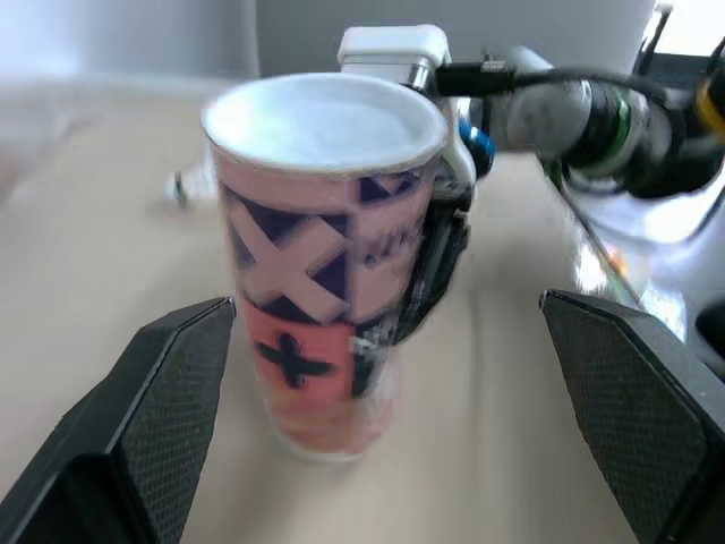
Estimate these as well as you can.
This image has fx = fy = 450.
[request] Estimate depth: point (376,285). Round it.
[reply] 15 cm.
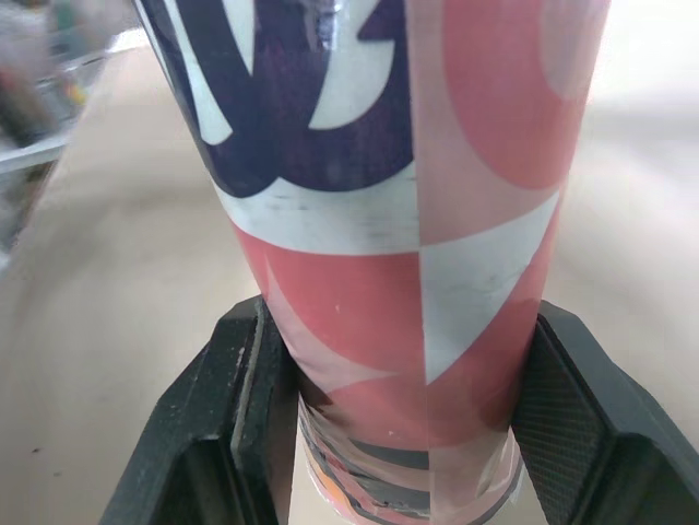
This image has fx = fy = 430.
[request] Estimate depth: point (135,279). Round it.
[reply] 21 cm.
